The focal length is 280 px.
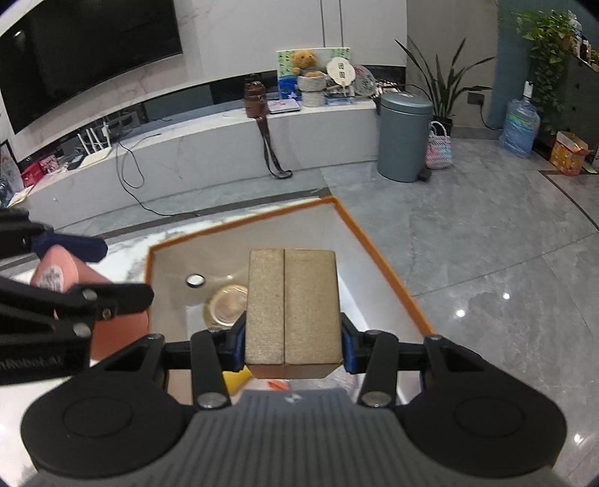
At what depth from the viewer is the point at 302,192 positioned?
123.6cm

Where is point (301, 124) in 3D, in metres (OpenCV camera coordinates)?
(0.029, -0.594, 1.209)

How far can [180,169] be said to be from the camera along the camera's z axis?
1248mm

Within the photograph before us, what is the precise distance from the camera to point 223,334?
102 mm

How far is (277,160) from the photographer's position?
1310 millimetres

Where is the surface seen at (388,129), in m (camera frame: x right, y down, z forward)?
(0.416, -0.545, 1.118)

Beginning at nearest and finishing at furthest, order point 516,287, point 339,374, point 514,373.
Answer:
point 339,374 → point 514,373 → point 516,287

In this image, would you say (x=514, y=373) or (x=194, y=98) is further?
(x=194, y=98)

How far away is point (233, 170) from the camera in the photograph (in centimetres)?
131.2

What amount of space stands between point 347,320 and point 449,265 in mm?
911

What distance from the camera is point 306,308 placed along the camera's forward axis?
0.111 meters

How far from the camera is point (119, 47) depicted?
33.65 inches

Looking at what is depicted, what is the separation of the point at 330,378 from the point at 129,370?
0.223 m

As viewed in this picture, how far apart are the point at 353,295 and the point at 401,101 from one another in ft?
3.379

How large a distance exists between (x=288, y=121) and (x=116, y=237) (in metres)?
0.977

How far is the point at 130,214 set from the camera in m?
1.271

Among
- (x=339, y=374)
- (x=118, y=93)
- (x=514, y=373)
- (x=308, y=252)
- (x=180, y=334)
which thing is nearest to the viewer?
(x=308, y=252)

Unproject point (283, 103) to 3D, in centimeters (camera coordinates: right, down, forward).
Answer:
(-5.8, -73.6, 125.8)

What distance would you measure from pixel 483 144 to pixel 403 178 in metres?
1.008

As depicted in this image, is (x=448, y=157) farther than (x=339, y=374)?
Yes

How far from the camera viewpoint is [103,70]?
0.909 m

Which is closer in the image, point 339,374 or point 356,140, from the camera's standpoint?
point 339,374

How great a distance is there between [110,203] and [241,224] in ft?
4.564
